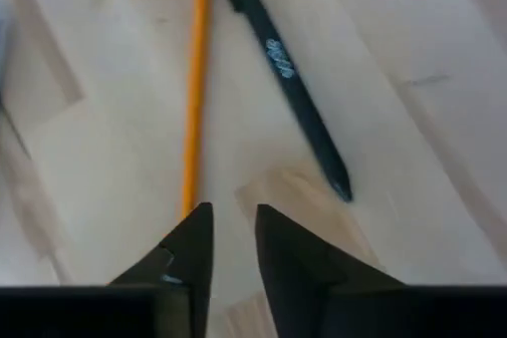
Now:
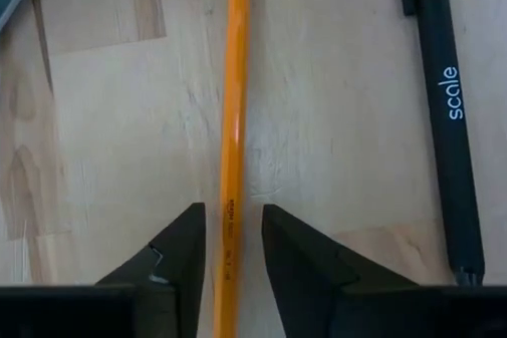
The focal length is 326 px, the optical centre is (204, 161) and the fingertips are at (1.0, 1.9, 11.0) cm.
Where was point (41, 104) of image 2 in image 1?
[27, 170]
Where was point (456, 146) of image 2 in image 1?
[298, 97]
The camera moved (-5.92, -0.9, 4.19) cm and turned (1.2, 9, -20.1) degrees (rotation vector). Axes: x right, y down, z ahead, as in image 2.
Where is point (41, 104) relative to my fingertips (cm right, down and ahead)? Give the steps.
In image 1: (27, 170)
Lens distortion: small
Corrected for the turn = (27, 170) rotated by (-1.2, -9, 20.1) degrees = (-37, 101)
Disparity in x = -37 − 41 = -78 px
Pixels from centre = -37 − 204 = -241 px
Depth = (focal length × move right − pixels from centre × move ahead) ÷ disparity = (326 × (-5.92) − (-241) × 4.19) ÷ (-78) = (-1929.92 − (-1009.79)) ÷ (-78) = -920.13 ÷ (-78) = 11.8 cm
Right of the camera = (x − centre x) × depth ÷ focal length = (41 − 204) × 11.8 ÷ 326 = -5.9 cm
Down from the camera = (y − centre y) × depth ÷ focal length = (104 − 161) × 11.8 ÷ 326 = -2.1 cm
Offset = (right, down, depth) − fingertips = (-5.9, -2.1, 11.8) − (1.0, 1.9, 11.0) = (-6.9, -4.0, 0.8) cm
Would the fingertips close on that exact spot? no
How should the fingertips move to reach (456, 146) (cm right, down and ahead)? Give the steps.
In image 1: (298, 97)
Lens distortion: small
Corrected for the turn = (298, 97) rotated by (-1.2, -9, 20.1) degrees = (260, 132)
Disparity in x = 260 − 456 = -196 px
Pixels from centre = 260 − 204 = 56 px
Depth = (focal length × move right − pixels from centre × move ahead) ÷ disparity = (326 × (-5.92) − 56 × 4.19) ÷ (-196) = (-1929.92 − 234.64) ÷ (-196) = -2164.56 ÷ (-196) = 11.0 cm
Right of the camera = (x − centre x) × depth ÷ focal length = (456 − 204) × 11.0 ÷ 326 = 8.5 cm
Down from the camera = (y − centre y) × depth ÷ focal length = (146 − 161) × 11.0 ÷ 326 = -0.5 cm
Offset = (right, down, depth) − fingertips = (8.5, -0.5, 11.0) − (1.0, 1.9, 11.0) = (7.5, -2.4, 0.0) cm
Would the fingertips close on that exact spot? no
